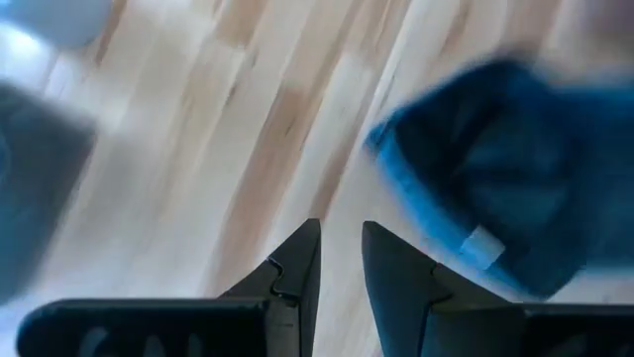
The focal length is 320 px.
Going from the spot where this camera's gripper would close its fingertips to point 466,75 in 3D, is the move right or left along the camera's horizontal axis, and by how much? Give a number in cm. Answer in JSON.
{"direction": "right", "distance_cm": 9.7}

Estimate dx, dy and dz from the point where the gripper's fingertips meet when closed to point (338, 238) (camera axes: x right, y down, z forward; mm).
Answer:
(8, 34, 191)

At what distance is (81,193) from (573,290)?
474 mm

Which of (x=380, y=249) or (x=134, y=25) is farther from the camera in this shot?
(x=134, y=25)

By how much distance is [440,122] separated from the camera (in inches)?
11.27

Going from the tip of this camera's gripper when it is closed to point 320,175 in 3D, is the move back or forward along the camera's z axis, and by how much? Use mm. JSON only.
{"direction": "forward", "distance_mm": 194}

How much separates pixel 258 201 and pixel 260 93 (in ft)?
0.342

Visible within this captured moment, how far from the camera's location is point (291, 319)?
43mm

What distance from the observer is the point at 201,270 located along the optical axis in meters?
0.305

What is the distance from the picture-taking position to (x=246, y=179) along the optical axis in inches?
12.09

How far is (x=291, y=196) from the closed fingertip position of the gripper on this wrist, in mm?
198

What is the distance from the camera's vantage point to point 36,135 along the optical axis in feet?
1.045

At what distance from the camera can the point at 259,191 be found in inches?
12.04

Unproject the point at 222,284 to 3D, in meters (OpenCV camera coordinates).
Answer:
(-0.092, 0.097, 0.304)

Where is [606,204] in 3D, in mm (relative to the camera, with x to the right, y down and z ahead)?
(247, 20, 273)

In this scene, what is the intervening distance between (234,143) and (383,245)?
0.251m

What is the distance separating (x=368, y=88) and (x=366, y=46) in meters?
0.042

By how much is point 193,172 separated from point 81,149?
11.7cm

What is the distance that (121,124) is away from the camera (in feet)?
1.034

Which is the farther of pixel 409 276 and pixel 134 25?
pixel 134 25

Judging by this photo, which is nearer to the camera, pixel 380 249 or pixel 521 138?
pixel 380 249

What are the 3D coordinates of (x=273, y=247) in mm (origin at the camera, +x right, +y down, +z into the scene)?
(-43, 62, 303)

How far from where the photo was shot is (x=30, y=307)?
1.021ft

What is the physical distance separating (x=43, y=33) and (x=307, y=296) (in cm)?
36.8

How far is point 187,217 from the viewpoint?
1.011 feet
